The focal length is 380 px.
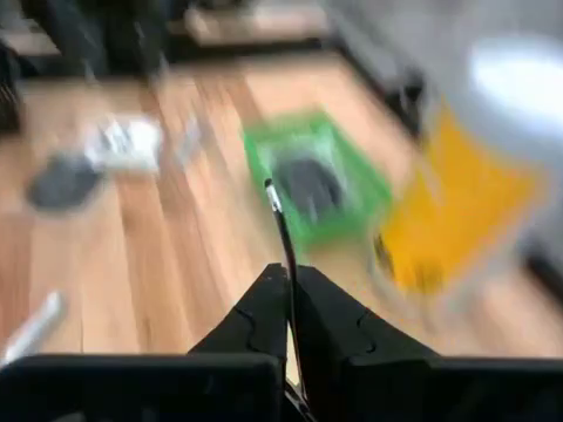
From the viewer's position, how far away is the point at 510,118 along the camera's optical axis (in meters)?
0.226

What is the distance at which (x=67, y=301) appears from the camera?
0.325 meters

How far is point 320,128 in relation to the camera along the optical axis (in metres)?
0.464

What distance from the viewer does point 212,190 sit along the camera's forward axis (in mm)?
440

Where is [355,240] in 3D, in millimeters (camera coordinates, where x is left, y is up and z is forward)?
(-80, -33, 421)

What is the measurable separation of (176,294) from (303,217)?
0.472ft

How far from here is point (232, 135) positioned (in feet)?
1.678

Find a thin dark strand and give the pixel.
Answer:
(287, 242)

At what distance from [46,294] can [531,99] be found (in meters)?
0.397

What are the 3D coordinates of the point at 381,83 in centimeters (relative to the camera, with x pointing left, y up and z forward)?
(-15.7, 20.1, 61.5)

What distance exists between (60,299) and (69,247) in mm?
59

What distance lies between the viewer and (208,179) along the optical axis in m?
0.450

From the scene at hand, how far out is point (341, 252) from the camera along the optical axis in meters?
0.408

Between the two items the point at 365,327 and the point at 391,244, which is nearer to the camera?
the point at 365,327

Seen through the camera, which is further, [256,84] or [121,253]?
[256,84]

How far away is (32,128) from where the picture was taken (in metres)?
0.463

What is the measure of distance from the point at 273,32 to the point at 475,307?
568 mm

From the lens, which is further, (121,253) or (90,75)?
(90,75)
